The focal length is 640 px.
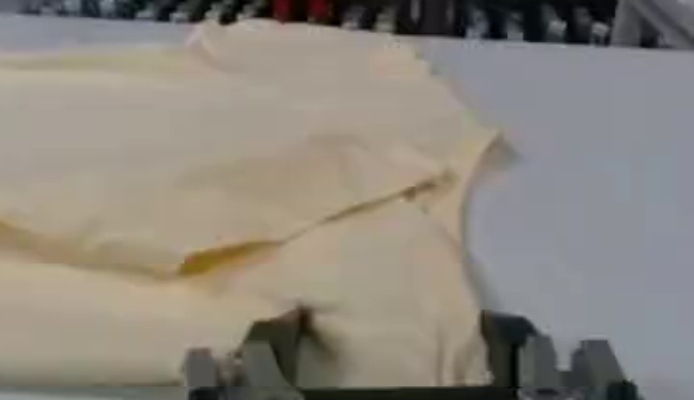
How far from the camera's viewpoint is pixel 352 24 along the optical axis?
51.41 inches

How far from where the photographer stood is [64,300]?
10.02 inches

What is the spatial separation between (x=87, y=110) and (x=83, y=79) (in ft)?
0.170

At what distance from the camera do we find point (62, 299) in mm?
256

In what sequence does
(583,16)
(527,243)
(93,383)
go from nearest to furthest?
(93,383)
(527,243)
(583,16)

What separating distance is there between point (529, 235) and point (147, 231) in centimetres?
17.3

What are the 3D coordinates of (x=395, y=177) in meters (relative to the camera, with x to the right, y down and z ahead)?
(0.025, -0.011, 0.329)

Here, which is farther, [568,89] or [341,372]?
[568,89]

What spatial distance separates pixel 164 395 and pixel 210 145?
0.179 meters

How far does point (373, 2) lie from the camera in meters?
1.421

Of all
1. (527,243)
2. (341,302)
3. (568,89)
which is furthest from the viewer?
(568,89)

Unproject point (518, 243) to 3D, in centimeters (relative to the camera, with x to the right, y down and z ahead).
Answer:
(7.8, 1.9, 28.5)

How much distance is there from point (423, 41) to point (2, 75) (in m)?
0.316

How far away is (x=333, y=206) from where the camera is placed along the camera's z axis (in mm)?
309

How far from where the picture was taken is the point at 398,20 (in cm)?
135.3

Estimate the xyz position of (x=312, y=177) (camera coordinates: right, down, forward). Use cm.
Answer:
(-1.7, -1.1, 33.1)

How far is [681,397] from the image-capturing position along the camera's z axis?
0.689 feet

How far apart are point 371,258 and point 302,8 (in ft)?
3.797

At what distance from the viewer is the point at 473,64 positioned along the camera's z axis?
1.571 ft

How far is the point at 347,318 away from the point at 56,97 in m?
0.283

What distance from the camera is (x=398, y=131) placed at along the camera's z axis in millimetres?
378

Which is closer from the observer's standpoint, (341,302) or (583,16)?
(341,302)
